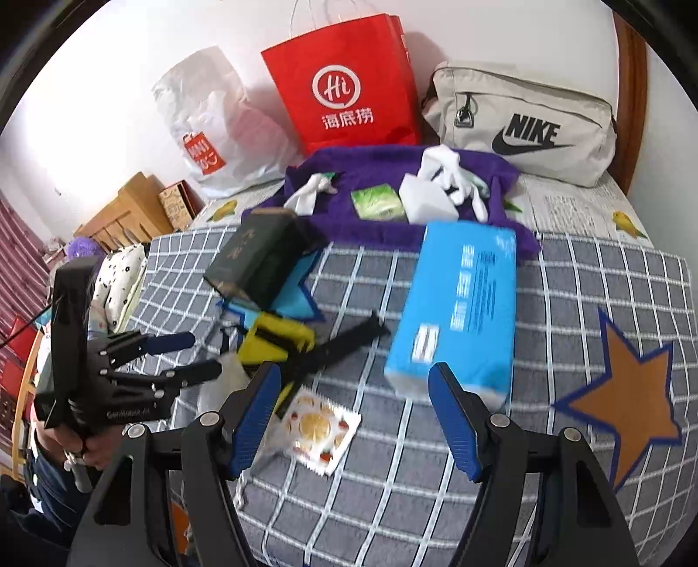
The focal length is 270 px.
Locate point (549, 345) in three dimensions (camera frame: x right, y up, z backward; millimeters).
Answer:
(180, -45, -197)

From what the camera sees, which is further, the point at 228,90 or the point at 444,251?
the point at 228,90

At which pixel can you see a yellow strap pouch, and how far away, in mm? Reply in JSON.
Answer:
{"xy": [275, 340], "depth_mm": 260}

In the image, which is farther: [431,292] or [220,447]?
[431,292]

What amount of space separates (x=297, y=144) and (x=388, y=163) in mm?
217

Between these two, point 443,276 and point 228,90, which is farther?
point 228,90

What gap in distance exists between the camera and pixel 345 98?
36.7 centimetres

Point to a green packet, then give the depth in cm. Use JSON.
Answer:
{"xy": [378, 203], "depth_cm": 32.1}

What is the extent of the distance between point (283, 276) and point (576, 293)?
1.113 ft

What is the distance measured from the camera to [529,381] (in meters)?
0.185

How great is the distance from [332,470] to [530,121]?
509 millimetres

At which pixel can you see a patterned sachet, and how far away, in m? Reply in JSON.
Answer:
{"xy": [321, 430], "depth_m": 0.211}

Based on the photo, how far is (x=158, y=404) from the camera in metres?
0.133

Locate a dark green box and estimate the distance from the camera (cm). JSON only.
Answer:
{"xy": [258, 262], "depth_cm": 28.0}

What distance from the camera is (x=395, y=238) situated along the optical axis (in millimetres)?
294

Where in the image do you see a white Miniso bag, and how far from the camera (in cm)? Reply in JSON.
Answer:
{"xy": [210, 131], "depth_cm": 36.9}

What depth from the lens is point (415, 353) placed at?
0.175 metres

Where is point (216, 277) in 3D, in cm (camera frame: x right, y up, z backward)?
(-15.7, 2.2, -27.7)

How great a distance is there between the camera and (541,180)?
328 millimetres

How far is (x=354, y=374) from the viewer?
236mm

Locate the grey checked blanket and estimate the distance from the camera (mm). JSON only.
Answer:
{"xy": [567, 297], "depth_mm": 214}

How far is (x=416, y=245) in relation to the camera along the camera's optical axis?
0.291 meters

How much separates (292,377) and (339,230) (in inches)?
7.09
